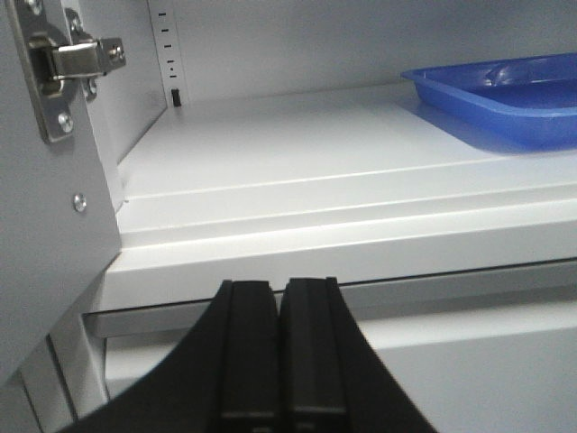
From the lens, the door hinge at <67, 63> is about 19.3 cm away.
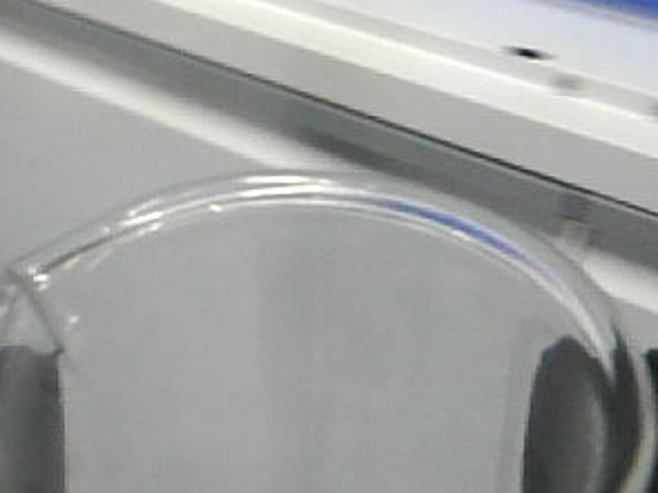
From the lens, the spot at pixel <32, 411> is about 10.7 cm away.
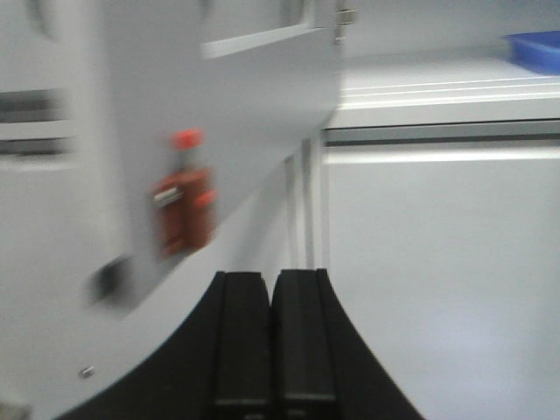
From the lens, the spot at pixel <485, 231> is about 56.0 cm away.
